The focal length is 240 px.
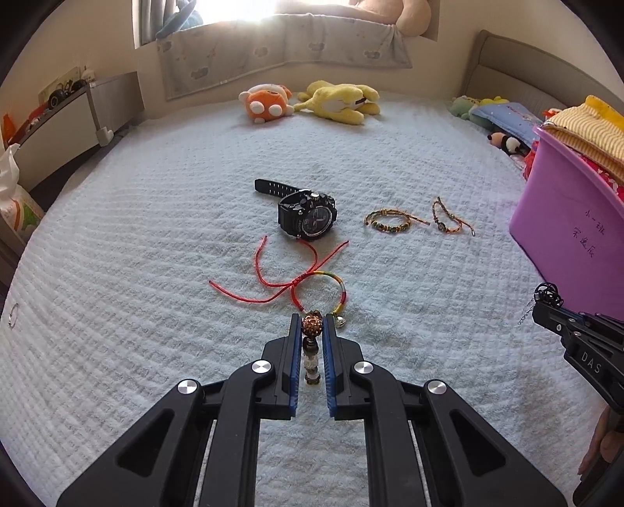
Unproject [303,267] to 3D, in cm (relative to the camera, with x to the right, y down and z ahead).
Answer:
(-0.9, 0.6, 24.1)

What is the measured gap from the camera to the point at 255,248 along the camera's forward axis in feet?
0.834

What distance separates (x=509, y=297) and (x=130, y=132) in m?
1.164

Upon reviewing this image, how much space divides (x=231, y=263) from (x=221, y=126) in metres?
0.501

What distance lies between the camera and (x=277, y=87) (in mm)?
559

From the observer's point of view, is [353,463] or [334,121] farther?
[334,121]

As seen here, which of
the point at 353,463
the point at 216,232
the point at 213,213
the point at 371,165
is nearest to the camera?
the point at 353,463

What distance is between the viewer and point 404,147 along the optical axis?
467 millimetres

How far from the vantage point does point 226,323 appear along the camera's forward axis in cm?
20.1

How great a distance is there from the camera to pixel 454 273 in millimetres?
240

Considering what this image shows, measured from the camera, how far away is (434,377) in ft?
0.545

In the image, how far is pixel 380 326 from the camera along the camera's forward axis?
198 millimetres

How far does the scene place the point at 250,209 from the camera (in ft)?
0.991

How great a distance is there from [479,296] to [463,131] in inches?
30.46

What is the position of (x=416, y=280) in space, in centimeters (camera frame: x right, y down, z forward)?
(10.9, 2.1, 23.4)

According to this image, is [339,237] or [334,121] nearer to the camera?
[339,237]

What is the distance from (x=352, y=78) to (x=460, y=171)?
0.827 meters

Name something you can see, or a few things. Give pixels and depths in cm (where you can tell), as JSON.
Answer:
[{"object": "bead bracelet", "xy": [312, 343]}, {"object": "bedspread", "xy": [155, 233], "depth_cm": 27.2}]
